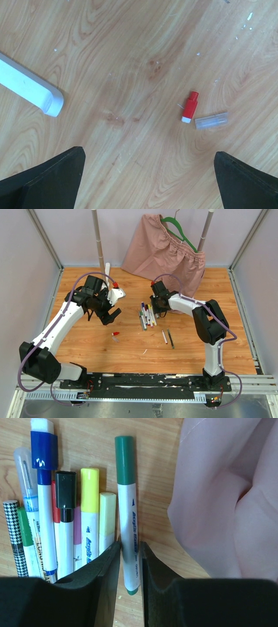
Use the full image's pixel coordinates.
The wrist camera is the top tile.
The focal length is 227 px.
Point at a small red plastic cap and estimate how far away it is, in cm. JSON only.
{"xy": [190, 106], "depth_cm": 28.7}
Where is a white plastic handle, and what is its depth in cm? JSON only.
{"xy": [1, 69], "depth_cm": 28.8}
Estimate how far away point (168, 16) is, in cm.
26.9
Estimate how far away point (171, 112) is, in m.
0.303
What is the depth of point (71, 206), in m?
0.129
